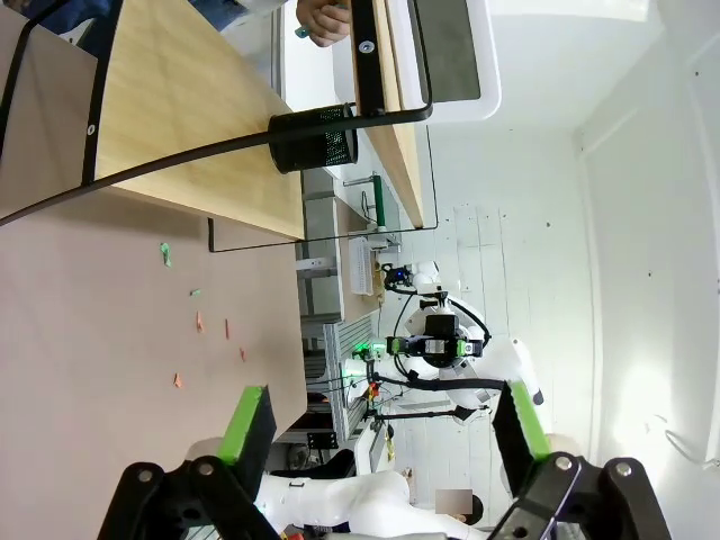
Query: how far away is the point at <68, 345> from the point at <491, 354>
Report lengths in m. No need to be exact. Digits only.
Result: 0.70
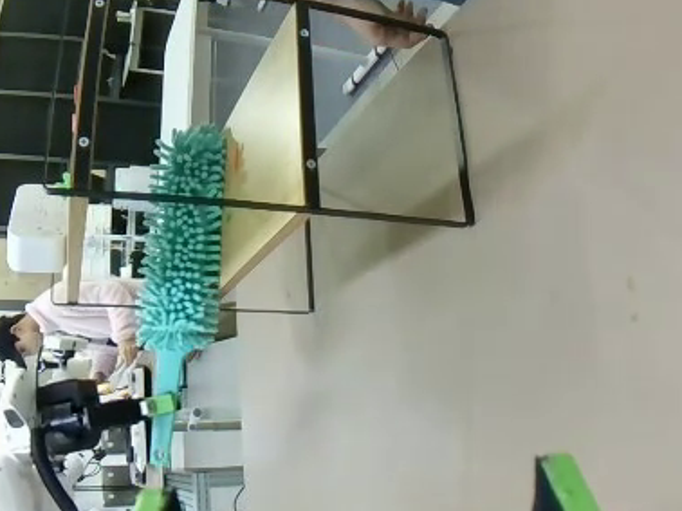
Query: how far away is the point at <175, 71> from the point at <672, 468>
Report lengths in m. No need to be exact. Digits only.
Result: 2.35
